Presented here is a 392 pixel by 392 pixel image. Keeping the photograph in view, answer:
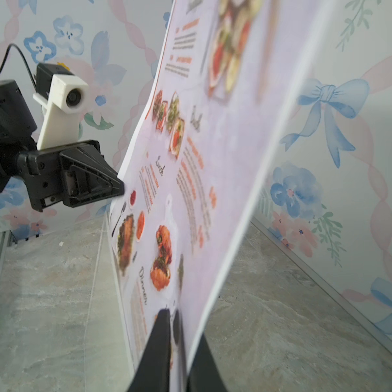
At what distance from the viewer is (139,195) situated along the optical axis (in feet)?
0.624

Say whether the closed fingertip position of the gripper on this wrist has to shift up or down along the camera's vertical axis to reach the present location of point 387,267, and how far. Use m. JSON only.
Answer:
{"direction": "down", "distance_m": 0.079}

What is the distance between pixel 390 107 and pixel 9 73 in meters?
0.786

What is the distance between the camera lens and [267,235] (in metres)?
0.691

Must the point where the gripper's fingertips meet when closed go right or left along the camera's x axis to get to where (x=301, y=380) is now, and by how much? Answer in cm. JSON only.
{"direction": "right", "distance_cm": 19.3}

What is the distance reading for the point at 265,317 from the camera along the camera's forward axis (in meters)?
0.486

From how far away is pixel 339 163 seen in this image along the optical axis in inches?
18.58

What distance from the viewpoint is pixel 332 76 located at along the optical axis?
17.34 inches

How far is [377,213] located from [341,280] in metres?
0.187

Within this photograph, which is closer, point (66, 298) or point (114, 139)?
point (66, 298)

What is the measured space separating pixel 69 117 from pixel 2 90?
0.261ft

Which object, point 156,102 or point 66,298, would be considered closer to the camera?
point 156,102

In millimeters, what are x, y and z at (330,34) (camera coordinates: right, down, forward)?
(248, -281, 423)

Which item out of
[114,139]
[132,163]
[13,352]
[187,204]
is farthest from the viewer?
[114,139]

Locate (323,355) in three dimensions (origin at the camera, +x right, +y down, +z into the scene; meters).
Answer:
(0.244, 0.286, 0.436)

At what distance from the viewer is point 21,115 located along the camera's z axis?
0.255 m

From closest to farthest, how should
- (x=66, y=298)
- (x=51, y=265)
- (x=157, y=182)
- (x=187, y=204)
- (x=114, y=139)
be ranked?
(x=187, y=204), (x=157, y=182), (x=66, y=298), (x=51, y=265), (x=114, y=139)

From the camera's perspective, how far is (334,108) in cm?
45.1

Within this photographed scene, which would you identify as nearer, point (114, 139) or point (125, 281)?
point (125, 281)

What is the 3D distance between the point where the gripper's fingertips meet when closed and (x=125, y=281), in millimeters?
101

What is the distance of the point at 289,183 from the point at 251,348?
37.4cm

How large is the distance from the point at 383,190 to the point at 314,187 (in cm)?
13.1

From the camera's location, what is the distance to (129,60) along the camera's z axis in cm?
61.5

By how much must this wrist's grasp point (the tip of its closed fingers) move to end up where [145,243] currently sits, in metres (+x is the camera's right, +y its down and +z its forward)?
(-0.033, -0.018, 0.066)

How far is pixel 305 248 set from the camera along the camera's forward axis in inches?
23.91

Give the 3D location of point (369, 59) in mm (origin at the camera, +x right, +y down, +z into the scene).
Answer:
(291, -213, 387)

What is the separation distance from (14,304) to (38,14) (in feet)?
2.052
